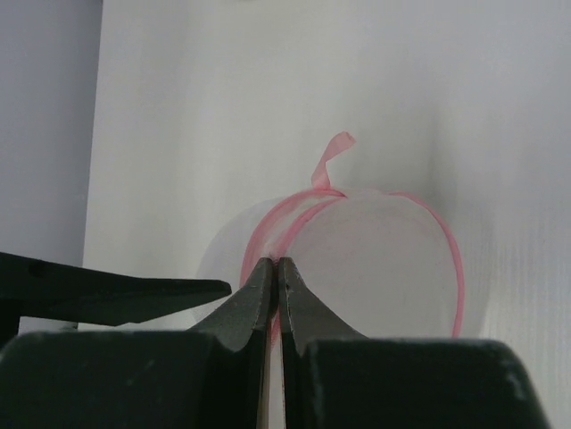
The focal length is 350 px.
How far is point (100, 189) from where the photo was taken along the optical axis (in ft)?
2.070

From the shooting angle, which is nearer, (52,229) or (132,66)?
(132,66)

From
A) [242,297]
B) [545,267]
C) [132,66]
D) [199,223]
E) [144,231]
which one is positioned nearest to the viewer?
[242,297]

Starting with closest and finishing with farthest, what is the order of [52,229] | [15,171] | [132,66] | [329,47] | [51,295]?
[51,295]
[329,47]
[132,66]
[15,171]
[52,229]

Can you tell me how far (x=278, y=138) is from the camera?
0.392 metres

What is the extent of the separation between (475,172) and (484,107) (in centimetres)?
5.2

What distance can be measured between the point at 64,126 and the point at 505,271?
0.774 m

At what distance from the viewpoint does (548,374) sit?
24.1 cm

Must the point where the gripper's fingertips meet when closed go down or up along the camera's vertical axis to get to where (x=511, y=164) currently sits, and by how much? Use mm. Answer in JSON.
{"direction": "up", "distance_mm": 60}

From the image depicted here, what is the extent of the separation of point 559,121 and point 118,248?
598 mm

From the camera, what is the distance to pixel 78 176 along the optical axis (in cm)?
71.4

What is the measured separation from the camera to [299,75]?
1.246ft

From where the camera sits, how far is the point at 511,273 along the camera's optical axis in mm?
256

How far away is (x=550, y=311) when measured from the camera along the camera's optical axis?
242 mm

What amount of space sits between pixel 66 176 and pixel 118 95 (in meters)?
0.216

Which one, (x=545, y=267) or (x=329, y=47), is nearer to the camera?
(x=545, y=267)

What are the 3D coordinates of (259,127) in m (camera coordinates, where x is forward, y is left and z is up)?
(0.411, 0.031, 0.106)

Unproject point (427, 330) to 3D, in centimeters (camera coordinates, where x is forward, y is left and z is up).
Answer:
(29.5, -12.1, -9.6)

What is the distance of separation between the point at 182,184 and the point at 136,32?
0.994 feet

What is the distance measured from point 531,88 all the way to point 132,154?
1.765 ft

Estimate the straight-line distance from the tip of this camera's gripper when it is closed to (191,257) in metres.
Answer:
0.348

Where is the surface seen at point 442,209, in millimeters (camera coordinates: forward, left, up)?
(287, -129, 6)

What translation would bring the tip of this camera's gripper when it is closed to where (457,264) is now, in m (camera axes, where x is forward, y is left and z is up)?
(0.130, -0.142, -0.018)

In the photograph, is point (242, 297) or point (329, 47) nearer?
point (242, 297)

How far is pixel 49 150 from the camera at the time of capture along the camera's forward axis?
2.199 feet

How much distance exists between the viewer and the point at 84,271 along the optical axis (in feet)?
0.498

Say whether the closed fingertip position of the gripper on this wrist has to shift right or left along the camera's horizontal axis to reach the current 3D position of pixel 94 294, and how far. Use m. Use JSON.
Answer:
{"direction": "left", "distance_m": 0.077}
